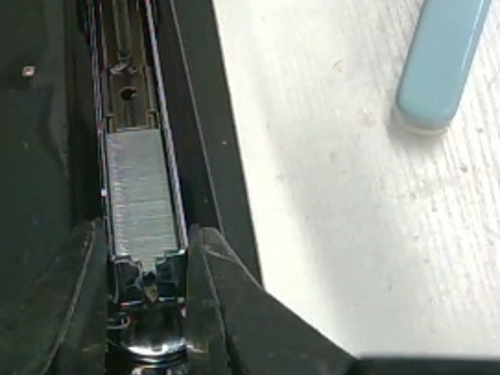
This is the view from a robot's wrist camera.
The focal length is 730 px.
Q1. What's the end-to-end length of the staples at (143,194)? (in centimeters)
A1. 2.7 cm

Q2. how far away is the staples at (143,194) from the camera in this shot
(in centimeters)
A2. 13.9 cm

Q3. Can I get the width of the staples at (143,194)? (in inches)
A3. 0.5 in

